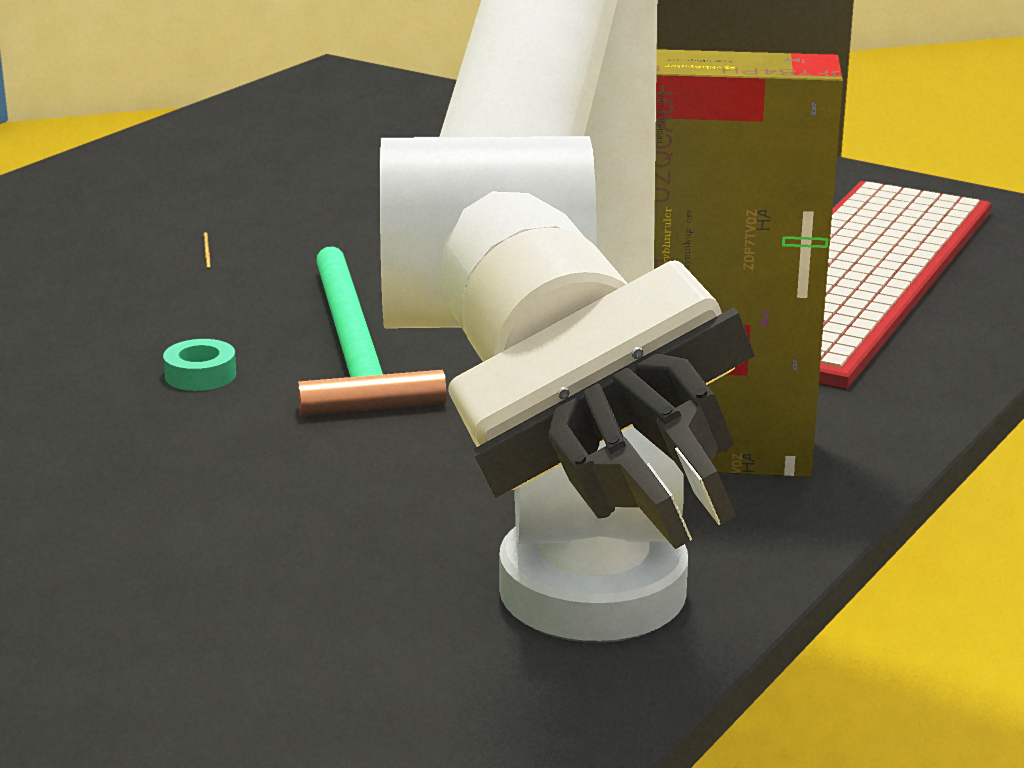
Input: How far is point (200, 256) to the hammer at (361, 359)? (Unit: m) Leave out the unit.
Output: 0.32
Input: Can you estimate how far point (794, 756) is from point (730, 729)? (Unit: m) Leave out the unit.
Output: 0.09
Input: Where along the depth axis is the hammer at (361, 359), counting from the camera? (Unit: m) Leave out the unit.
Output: 1.51
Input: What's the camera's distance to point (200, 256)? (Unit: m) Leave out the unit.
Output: 1.76
